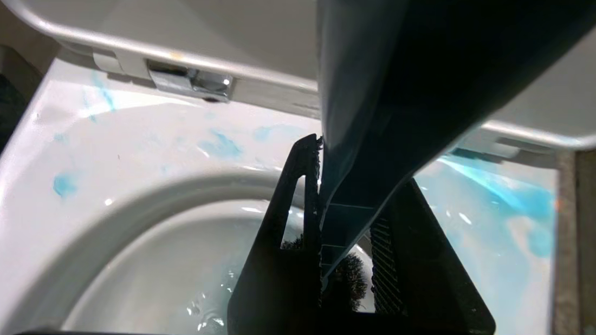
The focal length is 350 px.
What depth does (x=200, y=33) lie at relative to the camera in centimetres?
22.3

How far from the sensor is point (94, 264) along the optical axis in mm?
277

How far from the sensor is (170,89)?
27.7cm

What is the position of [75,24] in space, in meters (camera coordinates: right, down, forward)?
(-0.151, -0.097, 0.242)

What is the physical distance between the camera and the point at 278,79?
0.24 metres

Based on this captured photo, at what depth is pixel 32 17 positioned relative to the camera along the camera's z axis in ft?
0.80

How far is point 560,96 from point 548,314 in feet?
0.47

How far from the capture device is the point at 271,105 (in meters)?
0.27

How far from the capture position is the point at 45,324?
25.8 centimetres

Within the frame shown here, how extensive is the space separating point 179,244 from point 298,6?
9.29 inches

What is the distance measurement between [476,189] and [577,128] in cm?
7.4

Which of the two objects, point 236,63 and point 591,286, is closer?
point 236,63

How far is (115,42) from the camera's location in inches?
9.68

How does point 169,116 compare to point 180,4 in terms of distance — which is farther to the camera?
point 169,116

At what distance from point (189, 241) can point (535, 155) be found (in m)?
0.30

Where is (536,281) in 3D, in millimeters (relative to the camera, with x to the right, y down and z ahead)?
(165, 79, 236)

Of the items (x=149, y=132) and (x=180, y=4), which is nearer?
(x=180, y=4)
